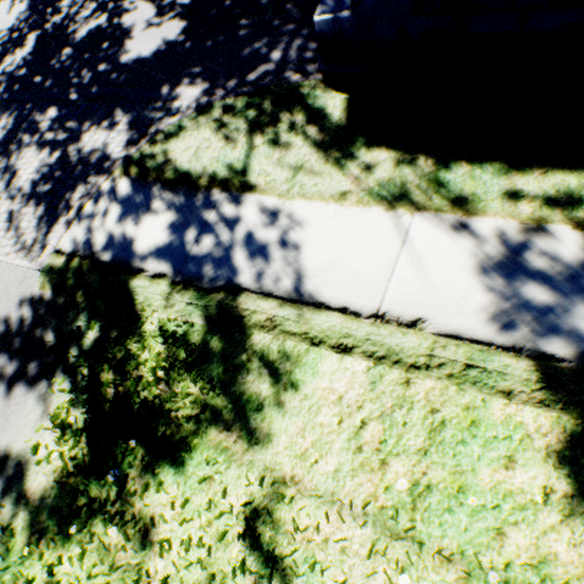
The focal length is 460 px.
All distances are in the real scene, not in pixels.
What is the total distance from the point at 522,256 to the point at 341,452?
213cm

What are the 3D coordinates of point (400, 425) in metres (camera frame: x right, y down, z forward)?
(0.81, 1.00, 3.55)

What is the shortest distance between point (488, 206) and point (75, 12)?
10.5 m

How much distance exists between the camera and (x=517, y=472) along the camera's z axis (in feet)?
10.4

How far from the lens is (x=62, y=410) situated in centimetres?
452

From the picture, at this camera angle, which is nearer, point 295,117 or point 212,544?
point 212,544

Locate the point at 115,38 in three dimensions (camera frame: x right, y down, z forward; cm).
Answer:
(-343, -492, 868)

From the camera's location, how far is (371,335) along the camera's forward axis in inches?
152

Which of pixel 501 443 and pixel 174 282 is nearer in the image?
pixel 501 443

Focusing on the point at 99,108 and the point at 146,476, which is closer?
the point at 146,476

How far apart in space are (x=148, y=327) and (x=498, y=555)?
3560mm

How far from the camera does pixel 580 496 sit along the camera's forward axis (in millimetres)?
3022

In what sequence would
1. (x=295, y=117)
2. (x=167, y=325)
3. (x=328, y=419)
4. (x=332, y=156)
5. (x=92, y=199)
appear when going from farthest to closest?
(x=92, y=199)
(x=295, y=117)
(x=332, y=156)
(x=167, y=325)
(x=328, y=419)

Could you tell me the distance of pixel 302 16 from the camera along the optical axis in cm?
692

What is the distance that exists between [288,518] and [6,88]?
10.1 m

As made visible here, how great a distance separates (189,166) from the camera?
228 inches

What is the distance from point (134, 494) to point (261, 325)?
5.97 ft

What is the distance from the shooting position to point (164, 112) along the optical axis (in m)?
6.75

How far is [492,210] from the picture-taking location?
13.6 ft

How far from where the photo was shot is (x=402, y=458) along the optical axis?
343 centimetres

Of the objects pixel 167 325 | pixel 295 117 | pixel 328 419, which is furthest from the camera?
pixel 295 117

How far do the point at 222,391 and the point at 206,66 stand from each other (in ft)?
17.5

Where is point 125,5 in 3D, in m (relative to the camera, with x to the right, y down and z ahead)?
(-3.48, -5.99, 9.35)
